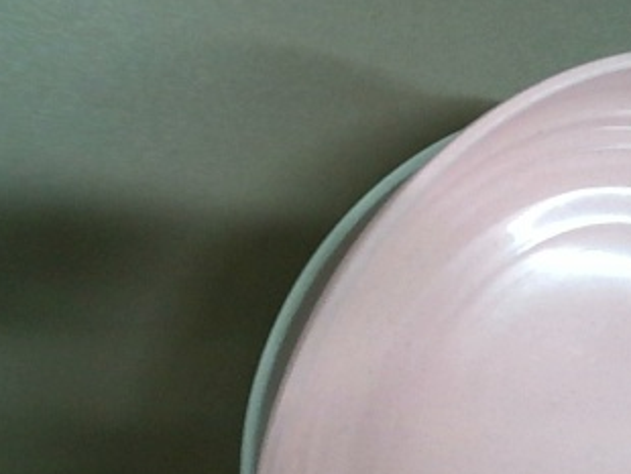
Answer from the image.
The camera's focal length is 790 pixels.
i need the depth for the spot at pixel (127, 131)
=> Looking through the camera, the spot at pixel (127, 131) is about 20.8 cm away.
How far away does the spot at pixel (479, 112) sit from the point where this was shot?
=> The camera sees the spot at pixel (479, 112) at a depth of 24.3 cm.
distance from camera to the spot at pixel (442, 285)?
=> The image puts the spot at pixel (442, 285) at a depth of 18.8 cm.
Which is closer to the camera if you compare the spot at pixel (35, 375) and the spot at pixel (373, 265)?
=> When the spot at pixel (35, 375) and the spot at pixel (373, 265) are compared by distance to the camera, the closer is the spot at pixel (373, 265).
how far apart the spot at pixel (442, 285) and the spot at pixel (127, 131)
=> In the real scene, the spot at pixel (442, 285) and the spot at pixel (127, 131) are separated by 9.1 cm, point to point.
